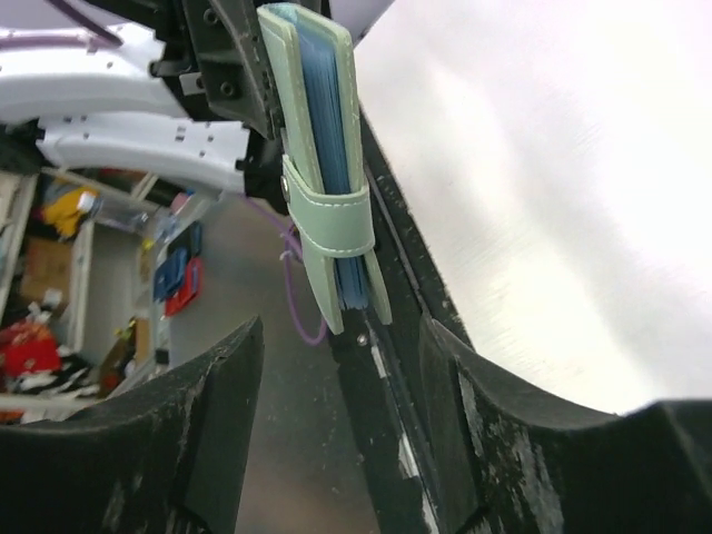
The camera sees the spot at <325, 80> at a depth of 0.12 meters.
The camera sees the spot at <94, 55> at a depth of 0.33 meters.
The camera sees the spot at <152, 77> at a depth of 0.32 meters.
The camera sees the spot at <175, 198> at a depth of 2.54 meters.
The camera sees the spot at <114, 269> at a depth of 2.56 meters.
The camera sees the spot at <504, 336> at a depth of 0.37 meters.
